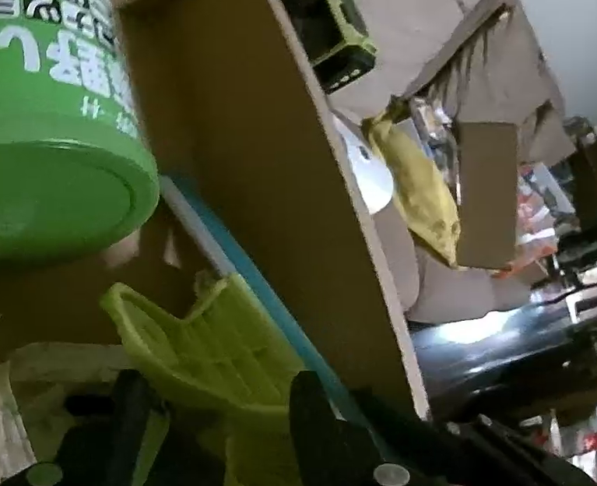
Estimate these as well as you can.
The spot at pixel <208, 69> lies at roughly 28 cm from the camera.
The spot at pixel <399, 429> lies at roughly 19 cm from the camera.
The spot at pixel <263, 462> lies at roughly 13 cm from the camera.
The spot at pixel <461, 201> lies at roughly 109 cm from the camera.
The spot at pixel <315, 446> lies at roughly 9 cm from the camera.
